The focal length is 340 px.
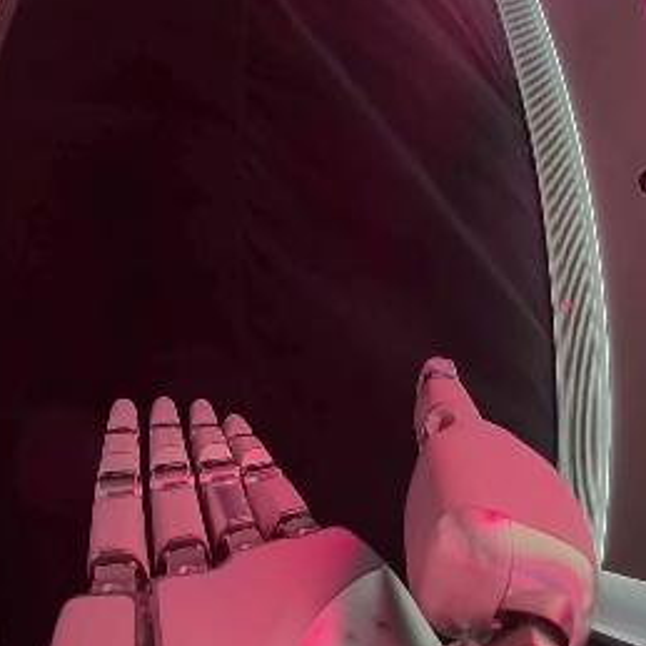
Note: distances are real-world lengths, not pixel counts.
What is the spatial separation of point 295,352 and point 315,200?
10.65 inches

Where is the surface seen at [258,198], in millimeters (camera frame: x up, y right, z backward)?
(196, -127, -640)

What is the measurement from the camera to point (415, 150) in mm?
928

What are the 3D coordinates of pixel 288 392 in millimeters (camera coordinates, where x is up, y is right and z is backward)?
(-103, -64, -616)

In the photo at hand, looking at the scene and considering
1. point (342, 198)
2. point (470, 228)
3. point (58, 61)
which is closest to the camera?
point (58, 61)

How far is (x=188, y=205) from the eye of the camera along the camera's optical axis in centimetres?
56.2

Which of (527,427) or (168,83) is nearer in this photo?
(168,83)

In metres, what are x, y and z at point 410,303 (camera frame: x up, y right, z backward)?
(0.040, 0.215, -0.817)

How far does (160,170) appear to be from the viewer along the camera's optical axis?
0.541 meters

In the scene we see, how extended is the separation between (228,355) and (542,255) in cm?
136.3

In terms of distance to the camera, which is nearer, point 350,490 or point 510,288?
point 350,490

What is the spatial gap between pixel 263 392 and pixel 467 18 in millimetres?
1772

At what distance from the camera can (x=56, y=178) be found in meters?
0.439

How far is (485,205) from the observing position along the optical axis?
1.093 meters

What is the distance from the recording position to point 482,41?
4.544 ft

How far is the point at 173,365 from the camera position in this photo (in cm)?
51.2

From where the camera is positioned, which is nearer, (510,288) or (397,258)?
(397,258)

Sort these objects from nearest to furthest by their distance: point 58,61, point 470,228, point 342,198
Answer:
point 58,61 → point 342,198 → point 470,228

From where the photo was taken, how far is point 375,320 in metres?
0.751

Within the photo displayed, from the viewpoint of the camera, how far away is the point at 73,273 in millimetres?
442

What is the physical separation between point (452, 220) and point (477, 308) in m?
0.226

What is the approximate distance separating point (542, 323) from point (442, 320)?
25.94 inches

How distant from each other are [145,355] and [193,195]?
0.797ft
